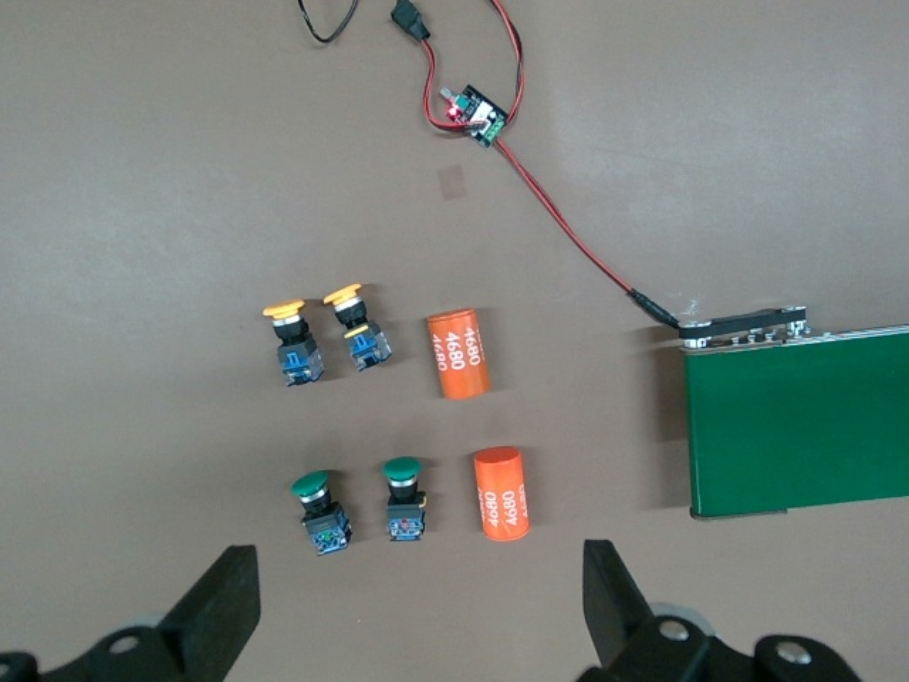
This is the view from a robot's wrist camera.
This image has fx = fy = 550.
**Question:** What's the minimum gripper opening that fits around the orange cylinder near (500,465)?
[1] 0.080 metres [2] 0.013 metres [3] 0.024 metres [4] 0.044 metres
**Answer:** 4

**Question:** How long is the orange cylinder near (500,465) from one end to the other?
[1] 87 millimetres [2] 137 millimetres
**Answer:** 1

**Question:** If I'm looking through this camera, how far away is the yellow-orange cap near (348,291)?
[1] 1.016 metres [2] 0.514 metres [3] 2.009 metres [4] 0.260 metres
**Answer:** 2

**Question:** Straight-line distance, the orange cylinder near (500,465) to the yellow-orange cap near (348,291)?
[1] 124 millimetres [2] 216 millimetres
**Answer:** 2

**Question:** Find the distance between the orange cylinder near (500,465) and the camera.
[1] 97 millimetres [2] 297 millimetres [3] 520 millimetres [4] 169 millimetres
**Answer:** 3

